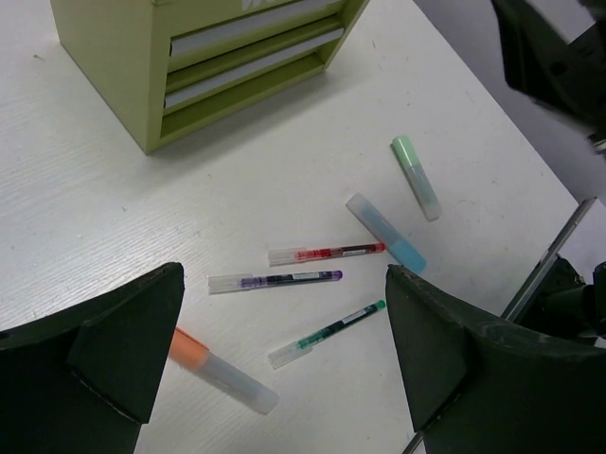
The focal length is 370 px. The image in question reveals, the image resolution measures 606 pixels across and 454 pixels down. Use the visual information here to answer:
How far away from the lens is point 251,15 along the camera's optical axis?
294mm

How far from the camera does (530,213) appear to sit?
57.4cm

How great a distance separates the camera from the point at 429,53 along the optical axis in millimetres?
615

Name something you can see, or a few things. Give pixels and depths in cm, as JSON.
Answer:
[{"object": "mint marker", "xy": [418, 177], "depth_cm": 48.5}, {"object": "pens", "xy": [284, 350], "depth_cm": 35.2}]

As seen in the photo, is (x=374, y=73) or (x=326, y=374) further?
(x=374, y=73)

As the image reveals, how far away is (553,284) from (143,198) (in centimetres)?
54.4

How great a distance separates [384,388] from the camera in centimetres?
38.0

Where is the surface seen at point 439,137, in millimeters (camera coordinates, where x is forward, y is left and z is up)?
(550, -214, 138)

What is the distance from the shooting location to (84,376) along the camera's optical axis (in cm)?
8.2

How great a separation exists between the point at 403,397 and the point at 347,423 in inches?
2.82

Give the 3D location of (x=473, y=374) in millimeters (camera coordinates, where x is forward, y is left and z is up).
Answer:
(75, -36, -29)

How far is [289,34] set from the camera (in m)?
0.38

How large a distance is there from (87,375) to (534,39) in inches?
10.86

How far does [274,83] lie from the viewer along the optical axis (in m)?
0.44

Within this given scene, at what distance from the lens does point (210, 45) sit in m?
0.30

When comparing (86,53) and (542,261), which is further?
(542,261)

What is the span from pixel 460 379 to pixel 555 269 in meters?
0.57

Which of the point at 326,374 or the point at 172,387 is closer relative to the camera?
the point at 172,387
